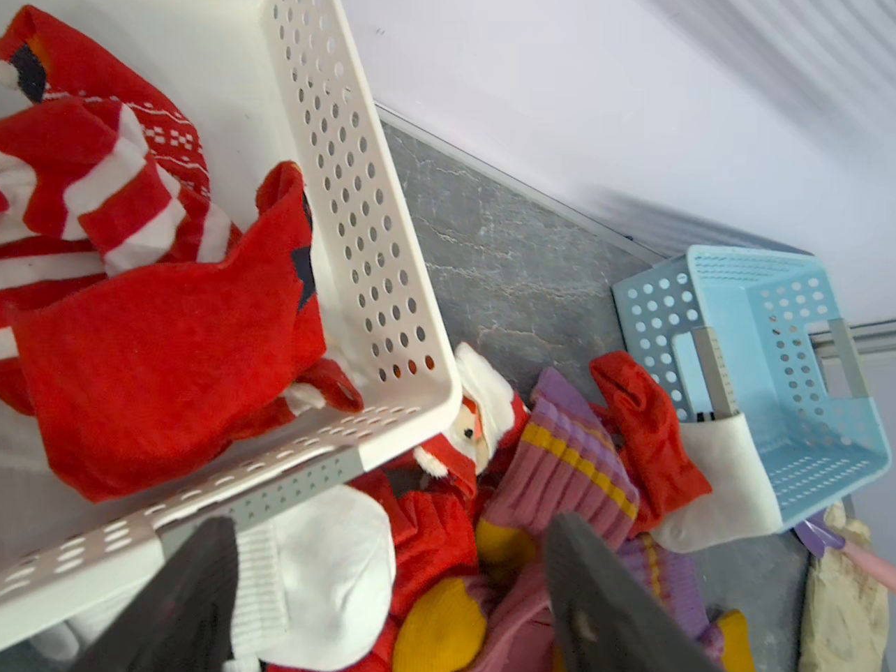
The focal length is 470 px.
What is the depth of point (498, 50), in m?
0.344
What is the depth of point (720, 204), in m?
0.472
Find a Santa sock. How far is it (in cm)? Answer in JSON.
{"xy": [638, 415], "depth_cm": 34.2}
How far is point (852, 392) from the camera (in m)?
0.504
